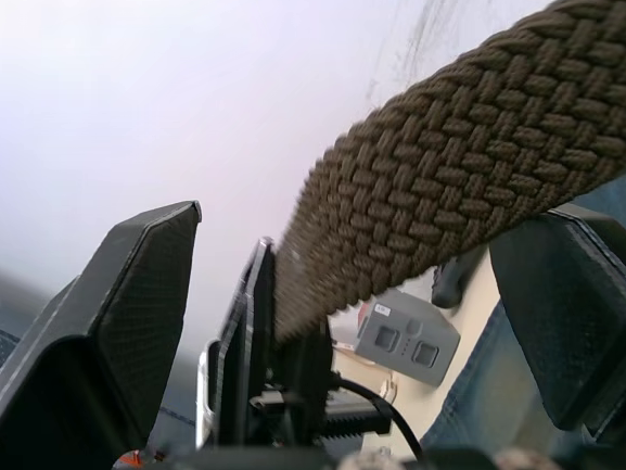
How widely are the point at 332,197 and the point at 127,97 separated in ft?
2.626

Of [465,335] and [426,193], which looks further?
[465,335]

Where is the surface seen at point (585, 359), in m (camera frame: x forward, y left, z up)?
(0.066, -0.043, -0.020)

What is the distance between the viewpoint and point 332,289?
9.0 centimetres

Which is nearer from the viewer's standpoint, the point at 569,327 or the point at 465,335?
the point at 569,327

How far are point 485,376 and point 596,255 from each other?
42.8 cm

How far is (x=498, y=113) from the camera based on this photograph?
2.42 inches

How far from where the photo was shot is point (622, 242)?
6.7cm

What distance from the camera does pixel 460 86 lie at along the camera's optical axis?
6.3cm

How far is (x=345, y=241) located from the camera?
0.080m

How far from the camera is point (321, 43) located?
0.638 meters

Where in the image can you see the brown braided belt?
(460, 175)

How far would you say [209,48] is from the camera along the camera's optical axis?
686 mm

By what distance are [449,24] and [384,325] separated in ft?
1.418

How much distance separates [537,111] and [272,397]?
125 millimetres

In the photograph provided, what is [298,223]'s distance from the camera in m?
0.098

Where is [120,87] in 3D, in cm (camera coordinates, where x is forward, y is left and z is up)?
(75.7, 34.7, 26.7)

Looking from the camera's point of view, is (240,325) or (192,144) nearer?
(240,325)
